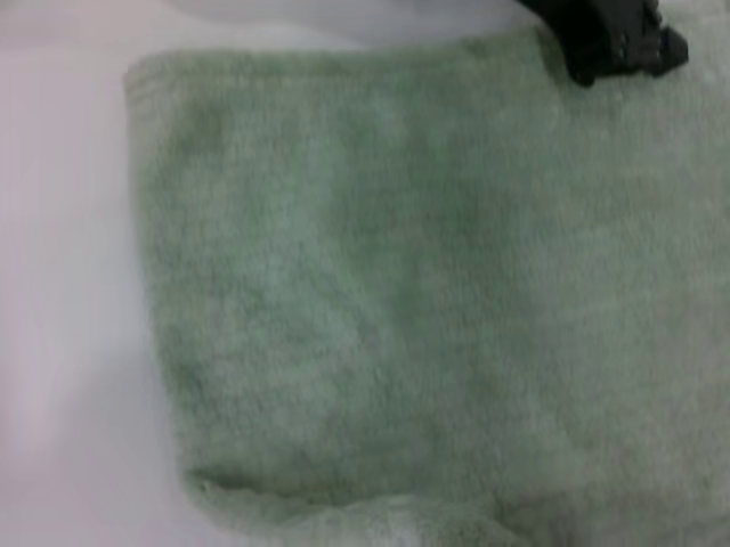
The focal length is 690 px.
What is the distance between the spot at pixel <684, 137> and the spot at pixel <7, 115>, measured point to point? Give it in cm.
33.0 cm

How far from the camera would you say the towel seen at <399, 286> is? Give it in cm. Write unknown for anything that's not in the picture.
30.9 cm

